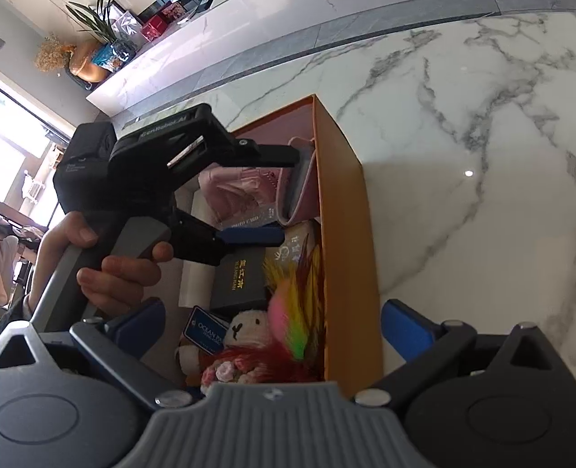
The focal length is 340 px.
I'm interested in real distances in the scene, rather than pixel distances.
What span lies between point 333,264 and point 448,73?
313mm

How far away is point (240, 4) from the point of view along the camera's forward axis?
1.296 meters

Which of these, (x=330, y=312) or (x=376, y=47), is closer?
(x=330, y=312)

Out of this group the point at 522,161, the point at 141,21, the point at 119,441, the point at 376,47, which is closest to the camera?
the point at 119,441

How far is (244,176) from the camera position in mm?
373

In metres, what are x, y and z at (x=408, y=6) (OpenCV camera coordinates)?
(0.475, -0.885, 1.024)

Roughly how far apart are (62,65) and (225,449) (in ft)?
9.446

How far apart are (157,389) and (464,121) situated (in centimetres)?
38.4

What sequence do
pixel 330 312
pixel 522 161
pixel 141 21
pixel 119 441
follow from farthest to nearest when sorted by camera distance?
pixel 141 21 > pixel 522 161 > pixel 330 312 > pixel 119 441

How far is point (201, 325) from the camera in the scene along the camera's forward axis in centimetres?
32.7

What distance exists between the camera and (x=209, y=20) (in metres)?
1.415

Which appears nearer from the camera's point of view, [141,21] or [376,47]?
[376,47]

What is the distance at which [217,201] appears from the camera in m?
0.396

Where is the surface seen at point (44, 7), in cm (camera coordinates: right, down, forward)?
(-181.9, -168.0, 156.3)

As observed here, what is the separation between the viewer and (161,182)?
0.234 meters

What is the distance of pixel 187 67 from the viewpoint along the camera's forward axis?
1793mm

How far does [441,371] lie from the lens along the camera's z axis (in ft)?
0.225

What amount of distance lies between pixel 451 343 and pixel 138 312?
0.309 ft

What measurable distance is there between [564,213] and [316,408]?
31.6 centimetres

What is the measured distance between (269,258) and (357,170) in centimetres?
13.5

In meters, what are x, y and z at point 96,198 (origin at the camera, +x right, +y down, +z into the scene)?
(-0.152, -0.027, 0.236)

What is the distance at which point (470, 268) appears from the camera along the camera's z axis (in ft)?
0.908

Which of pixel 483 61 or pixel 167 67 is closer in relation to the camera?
pixel 483 61
